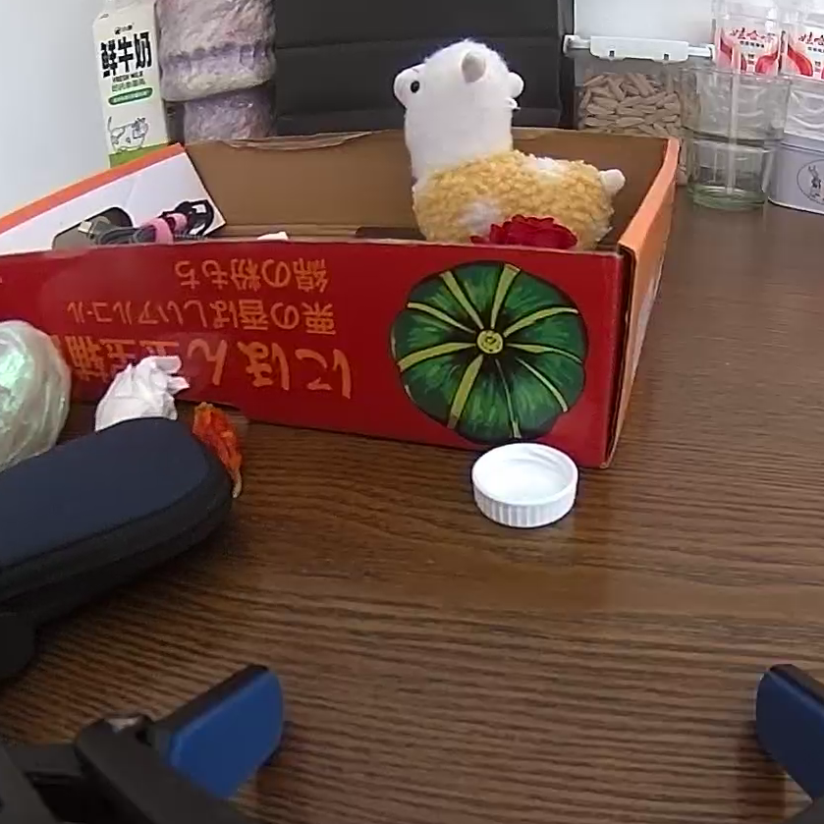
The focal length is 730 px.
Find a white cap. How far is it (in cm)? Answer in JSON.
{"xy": [526, 485], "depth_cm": 20.9}
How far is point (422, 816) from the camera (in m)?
0.137
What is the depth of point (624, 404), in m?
0.247
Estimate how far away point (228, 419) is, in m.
0.231
